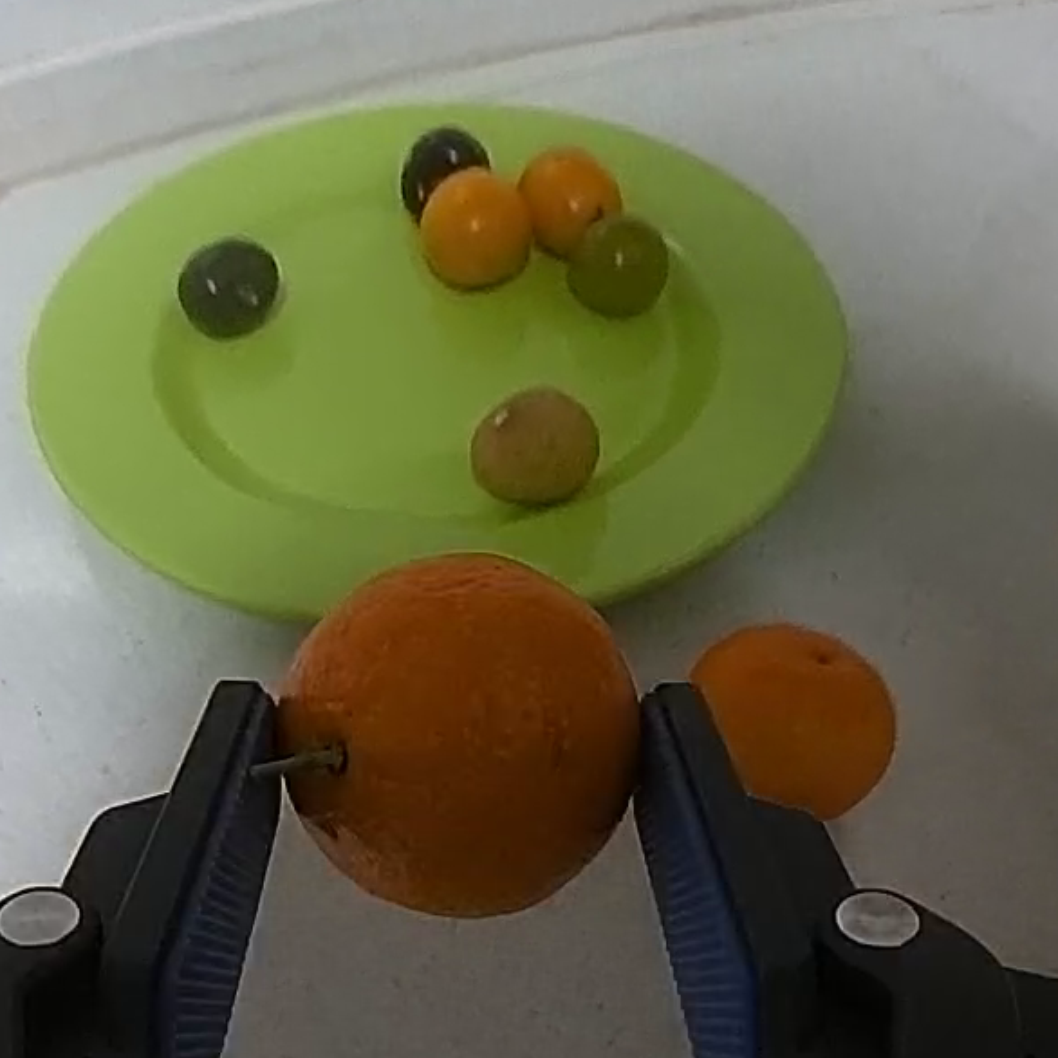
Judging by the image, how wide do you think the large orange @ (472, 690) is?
About 3.6 centimeters.

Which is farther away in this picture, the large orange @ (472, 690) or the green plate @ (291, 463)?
The green plate, it's more distant.

